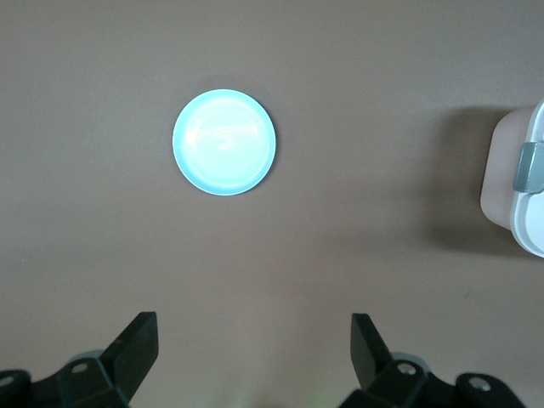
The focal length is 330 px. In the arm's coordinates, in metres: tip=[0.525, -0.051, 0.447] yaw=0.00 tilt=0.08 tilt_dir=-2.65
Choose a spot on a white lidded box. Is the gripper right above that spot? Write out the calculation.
White lidded box: pixel (518, 196)
Spot straight below the gripper: (286, 210)
Offset right in the picture: about 0.314 m
Offset up in the picture: about 0.036 m
Picture right, in the arm's axes = (cos(yaw), sin(yaw)) = (cos(0.00), sin(0.00)) = (1.000, 0.000)
Picture up, in the arm's axes = (-sin(yaw), cos(yaw)) = (0.000, 1.000)
Move = offset right * picture right + offset up * picture up = 0.314 * (1.000, 0.000) + 0.036 * (0.000, 1.000) = (0.314, 0.036) m
Goal = tip + move = (0.525, -0.051) + (0.314, 0.036) = (0.839, -0.015) m
Length of the move = sqrt(0.314^2 + 0.036^2) = 0.316 m
Lined up (within 0.02 m)? 0.316 >= 0.02, so no
